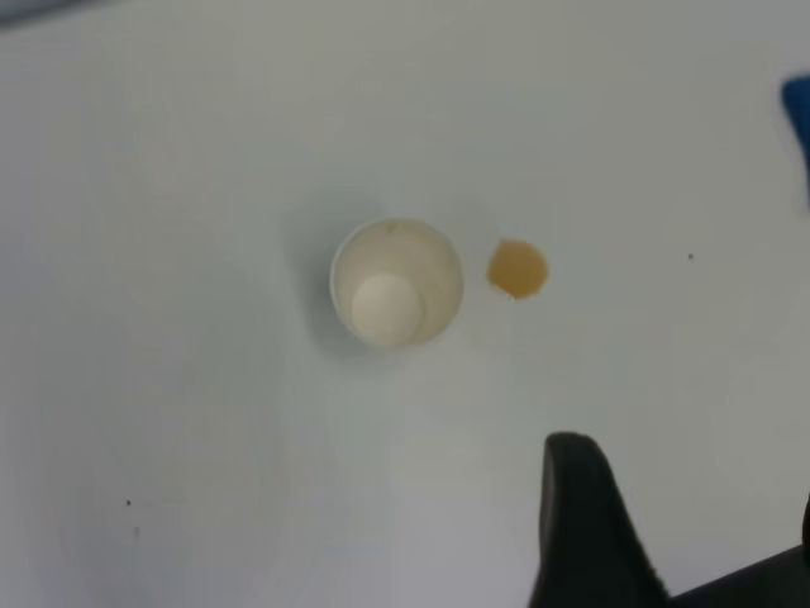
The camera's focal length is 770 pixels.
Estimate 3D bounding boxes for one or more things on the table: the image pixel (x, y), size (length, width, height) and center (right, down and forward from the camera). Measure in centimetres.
- white paper cup: [395, 281], [9.1, 8.2, 8.3], [-0.9, -1.3, 58.0] cm

